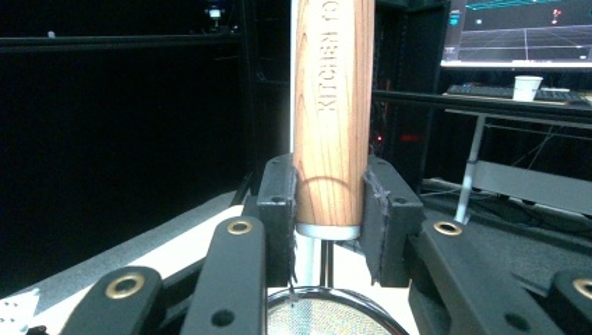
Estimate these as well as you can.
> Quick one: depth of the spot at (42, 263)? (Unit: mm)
About 1076 millimeters.
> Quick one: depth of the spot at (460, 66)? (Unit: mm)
About 1295 millimeters.
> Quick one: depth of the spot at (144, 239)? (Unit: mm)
About 1356 millimeters.
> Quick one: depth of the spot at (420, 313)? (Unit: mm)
About 69 millimeters.
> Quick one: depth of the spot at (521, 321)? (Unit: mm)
About 48 millimeters.
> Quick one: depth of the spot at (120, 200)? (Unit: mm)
About 1225 millimeters.
